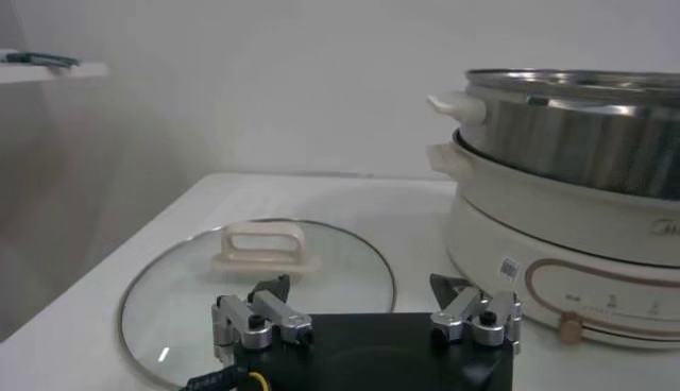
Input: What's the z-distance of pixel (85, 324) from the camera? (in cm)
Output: Around 32.7 centimetres.
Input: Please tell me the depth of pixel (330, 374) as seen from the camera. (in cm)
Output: Around 12.8 centimetres.
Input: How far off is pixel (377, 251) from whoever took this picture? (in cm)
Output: Around 44.3 centimetres.
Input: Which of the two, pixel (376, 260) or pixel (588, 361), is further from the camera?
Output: Pixel (376, 260).
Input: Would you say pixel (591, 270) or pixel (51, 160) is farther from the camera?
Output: Pixel (51, 160).
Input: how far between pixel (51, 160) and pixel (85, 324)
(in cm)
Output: Around 60.2 centimetres.
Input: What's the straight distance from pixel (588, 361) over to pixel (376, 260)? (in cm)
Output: Around 22.2 centimetres.
